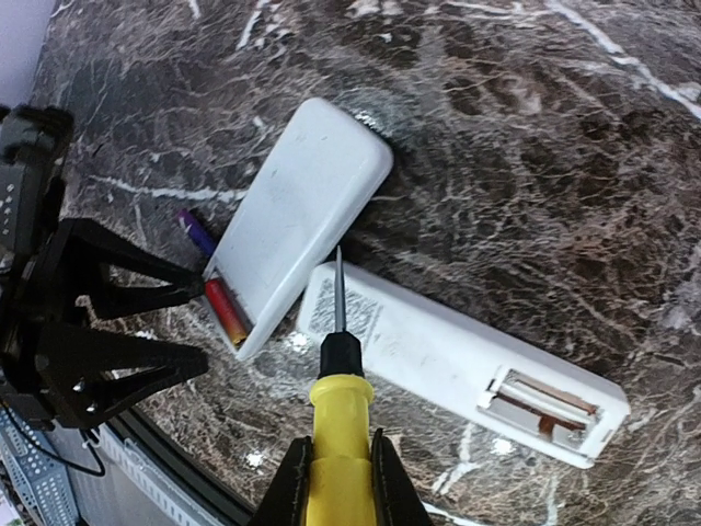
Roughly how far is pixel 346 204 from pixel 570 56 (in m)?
0.117

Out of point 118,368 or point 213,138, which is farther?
point 213,138

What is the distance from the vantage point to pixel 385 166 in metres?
0.147

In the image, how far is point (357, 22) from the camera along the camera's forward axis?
6.23 inches

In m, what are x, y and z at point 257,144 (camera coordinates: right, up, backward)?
(-0.044, 0.064, -0.193)

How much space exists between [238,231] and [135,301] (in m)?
0.081

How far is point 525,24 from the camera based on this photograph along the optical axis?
125 millimetres

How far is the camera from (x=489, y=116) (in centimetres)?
14.0

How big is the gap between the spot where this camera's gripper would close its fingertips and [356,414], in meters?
0.013

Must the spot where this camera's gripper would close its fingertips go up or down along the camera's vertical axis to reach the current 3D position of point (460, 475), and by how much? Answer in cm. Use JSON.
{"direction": "down", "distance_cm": 5.6}

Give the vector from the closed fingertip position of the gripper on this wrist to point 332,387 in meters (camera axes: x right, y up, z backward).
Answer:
(-0.002, 0.018, -0.007)

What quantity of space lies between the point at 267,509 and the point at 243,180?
171 mm

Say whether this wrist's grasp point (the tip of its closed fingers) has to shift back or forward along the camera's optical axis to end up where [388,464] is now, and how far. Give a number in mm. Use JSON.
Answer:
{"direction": "back", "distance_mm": 17}

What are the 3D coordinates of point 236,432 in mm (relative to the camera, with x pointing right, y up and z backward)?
(-71, -115, -232)

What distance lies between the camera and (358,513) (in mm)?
62

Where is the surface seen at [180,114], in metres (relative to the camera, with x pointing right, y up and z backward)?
(-0.105, 0.097, -0.218)

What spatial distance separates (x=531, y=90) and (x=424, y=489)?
0.202 meters

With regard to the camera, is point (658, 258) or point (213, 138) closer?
point (658, 258)

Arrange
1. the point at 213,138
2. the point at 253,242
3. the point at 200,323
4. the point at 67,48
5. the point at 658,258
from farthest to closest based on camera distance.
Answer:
the point at 67,48, the point at 200,323, the point at 213,138, the point at 253,242, the point at 658,258

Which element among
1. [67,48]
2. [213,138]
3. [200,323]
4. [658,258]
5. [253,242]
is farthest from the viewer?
[67,48]

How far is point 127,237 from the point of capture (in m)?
0.259

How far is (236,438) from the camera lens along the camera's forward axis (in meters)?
0.234

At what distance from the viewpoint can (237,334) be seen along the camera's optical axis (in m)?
0.187

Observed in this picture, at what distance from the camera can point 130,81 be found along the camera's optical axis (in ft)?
0.791

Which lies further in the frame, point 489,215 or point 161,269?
point 161,269

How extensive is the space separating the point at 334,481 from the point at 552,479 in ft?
0.463

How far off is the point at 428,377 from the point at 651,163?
12.8cm
